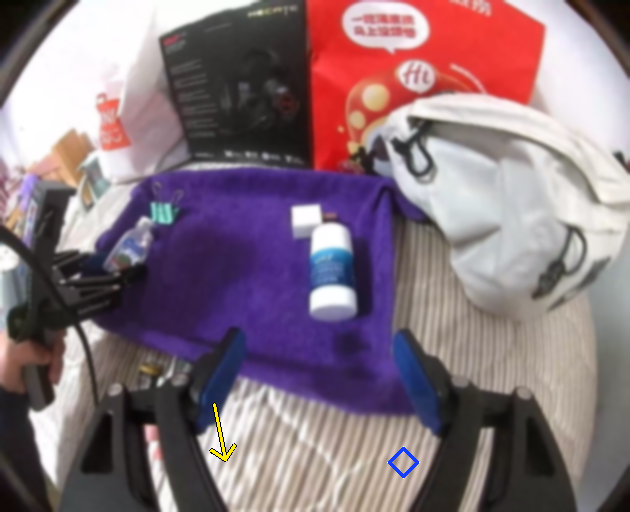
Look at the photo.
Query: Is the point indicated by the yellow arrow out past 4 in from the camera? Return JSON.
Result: {"estimate": true}
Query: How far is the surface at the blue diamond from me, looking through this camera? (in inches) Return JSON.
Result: {"estimate_in": 5.2}
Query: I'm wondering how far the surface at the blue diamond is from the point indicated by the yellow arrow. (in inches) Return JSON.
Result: {"estimate_in": 5.5}
